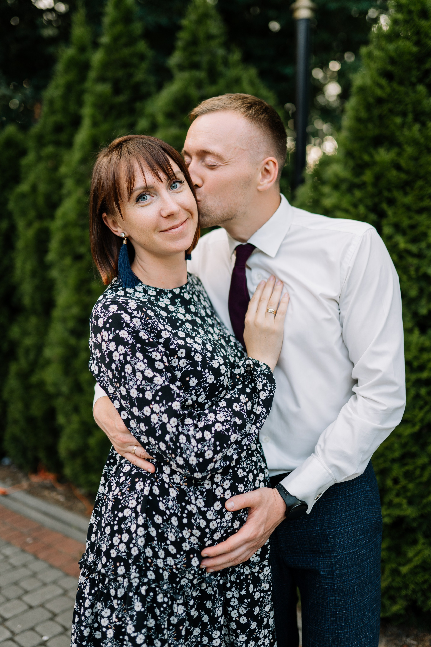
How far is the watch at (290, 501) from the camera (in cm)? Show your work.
Edges: (280, 483), (292, 519)
Real size ≈ 6.9 cm
Size in the image = √((292 - 280)² + (519 - 483)²) = 38 px
Focal length ≈ 630 px
Distance from the camera = focal length · real size / size in the image = 630 · 6.9 / 38 = 114.4 cm
